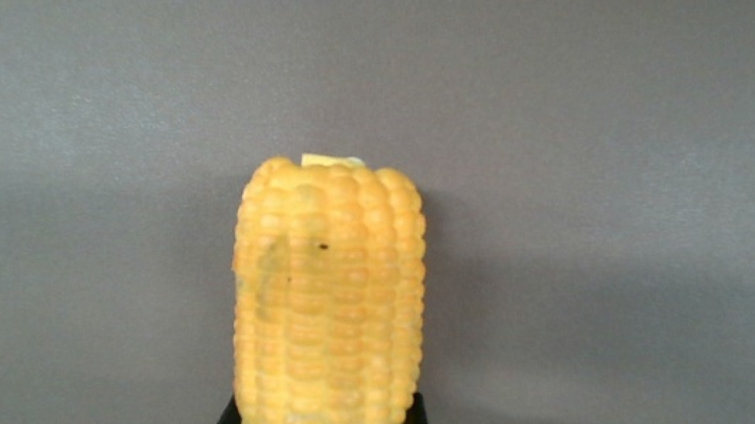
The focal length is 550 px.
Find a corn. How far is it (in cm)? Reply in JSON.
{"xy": [329, 228], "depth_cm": 12.5}
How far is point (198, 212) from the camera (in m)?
0.168
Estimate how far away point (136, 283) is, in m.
0.169
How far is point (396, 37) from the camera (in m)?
0.165
